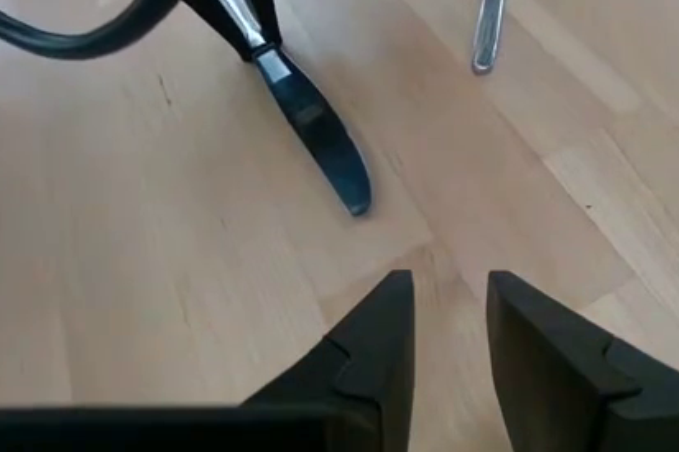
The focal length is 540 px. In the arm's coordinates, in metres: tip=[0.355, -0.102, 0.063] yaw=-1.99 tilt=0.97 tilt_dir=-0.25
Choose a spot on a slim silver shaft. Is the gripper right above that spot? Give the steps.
Slim silver shaft: at (490, 15)
Where the gripper would land: (482, 388)
Offset right in the picture ≈ 0.019 m
Offset up in the picture ≈ 0.161 m
Picture right, in the arm's axes = (cos(yaw), sin(yaw)) = (cos(-1.99), sin(-1.99)) = (-0.407, -0.913)
Picture up, in the arm's axes = (-sin(yaw), cos(yaw)) = (0.913, -0.407)
Move = offset right × picture right + offset up × picture up = 0.019 × (-0.407, -0.913) + 0.161 × (0.913, -0.407) = (0.139, -0.083) m
New position = tip + move = (0.355, -0.102) + (0.139, -0.083) = (0.494, -0.185) m
Distance to move = √(0.139² + (-0.083)²) = 0.162 m
Lined up (within 0.02 m)? 0.162 ≥ 0.02, so no
